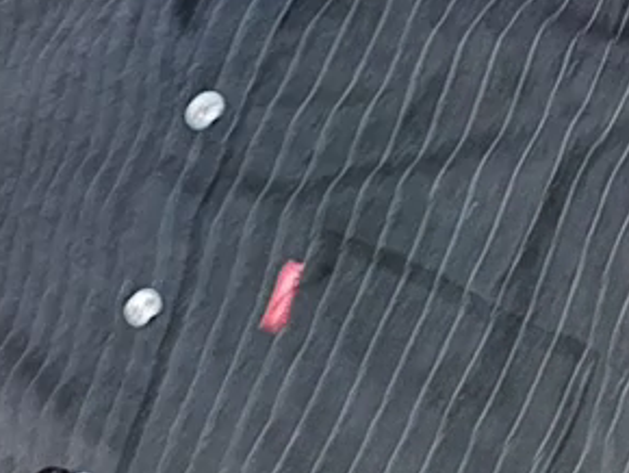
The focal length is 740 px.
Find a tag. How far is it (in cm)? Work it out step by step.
Position in the image: (280, 296)
Endpoints: (270, 333), (297, 260)
Size in the image = √((297 − 270)² + (333 − 260)²) = 78 px
Real size ≈ 2.9 cm
Depth = focal length × real size ÷ size in the image = 740 × 2.9 ÷ 78 = 27.5 cm
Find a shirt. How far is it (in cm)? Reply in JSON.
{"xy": [408, 163], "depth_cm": 26.3}
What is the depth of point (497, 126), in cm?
25.7
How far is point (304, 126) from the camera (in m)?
0.275
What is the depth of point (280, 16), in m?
0.285
